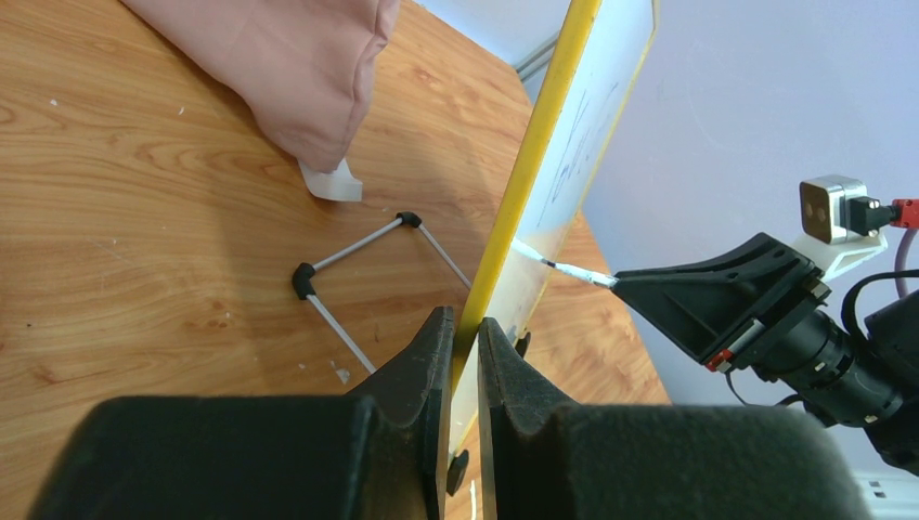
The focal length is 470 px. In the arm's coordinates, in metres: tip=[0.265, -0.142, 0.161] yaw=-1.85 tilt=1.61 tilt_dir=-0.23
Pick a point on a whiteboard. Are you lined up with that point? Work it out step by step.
Whiteboard: pixel (559, 118)
Spot straight below the gripper: (465, 323)
Gap right in the picture ≈ -0.030 m, after correcting for the viewing angle (in raw pixels, the point is right of the landing spot)
Gap up in the picture ≈ 0.014 m
Picture right, in the arm's axes = (cos(yaw), sin(yaw)) = (cos(-1.85), sin(-1.85)) = (-0.276, -0.961)
Picture up, in the arm's axes = (-sin(yaw), cos(yaw)) = (0.961, -0.276)
Move = gap right × picture right + gap up × picture up = -0.030 × (-0.276, -0.961) + 0.014 × (0.961, -0.276) = (0.022, 0.025) m
New position = tip + move = (0.265, -0.142) + (0.022, 0.025) = (0.287, -0.117) m
Length of the move = √(0.022² + 0.025²) = 0.033 m
Lined up (within 0.02 m)? 0.033 ≥ 0.02, so no
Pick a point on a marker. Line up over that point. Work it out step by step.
Marker: pixel (592, 276)
Spot straight below the gripper: (465, 323)
Gap right in the picture ≈ 0.168 m
Gap up in the picture ≈ 0.151 m
Picture right, in the arm's axes = (cos(yaw), sin(yaw)) = (cos(-1.85), sin(-1.85)) = (-0.276, -0.961)
Picture up, in the arm's axes = (-sin(yaw), cos(yaw)) = (0.961, -0.276)
Move = gap right × picture right + gap up × picture up = 0.168 × (-0.276, -0.961) + 0.151 × (0.961, -0.276) = (0.099, -0.203) m
New position = tip + move = (0.265, -0.142) + (0.099, -0.203) = (0.364, -0.345) m
Length of the move = √(0.099² + (-0.203)²) = 0.226 m
Already lined up (within 0.02 m)? 0.226 ≥ 0.02, so no
